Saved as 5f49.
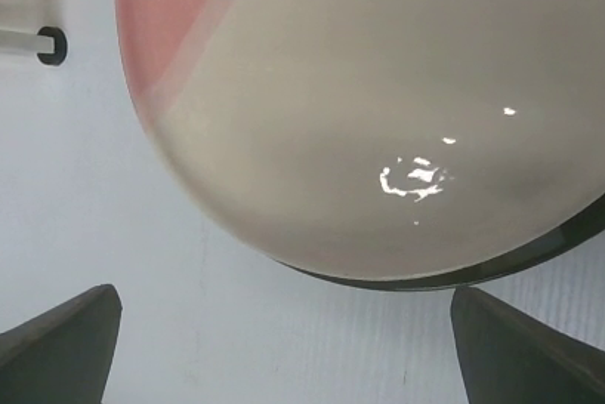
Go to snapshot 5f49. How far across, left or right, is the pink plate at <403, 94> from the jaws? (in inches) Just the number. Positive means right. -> 1.5
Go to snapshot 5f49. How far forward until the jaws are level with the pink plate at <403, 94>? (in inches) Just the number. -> 2.8
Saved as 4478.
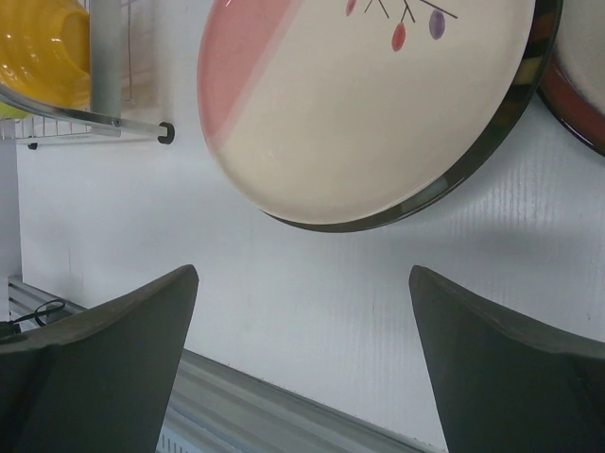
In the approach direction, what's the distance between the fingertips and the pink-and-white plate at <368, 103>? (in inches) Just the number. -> 4.0
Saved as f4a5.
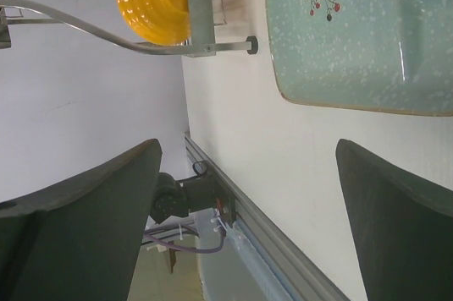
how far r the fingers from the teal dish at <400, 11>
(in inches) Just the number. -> 4.9
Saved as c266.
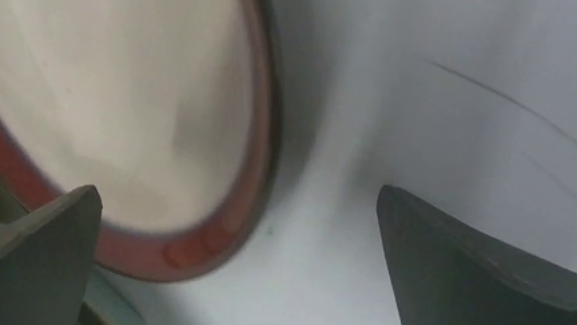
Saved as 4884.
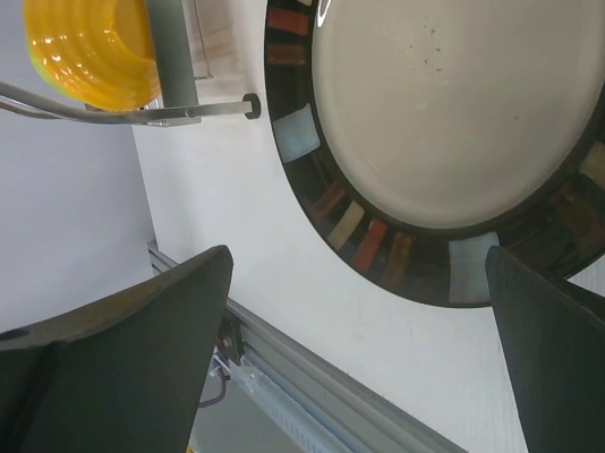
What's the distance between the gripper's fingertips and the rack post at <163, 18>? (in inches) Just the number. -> 12.1
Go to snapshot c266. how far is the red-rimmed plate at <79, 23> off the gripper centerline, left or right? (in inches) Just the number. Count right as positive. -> -2.2
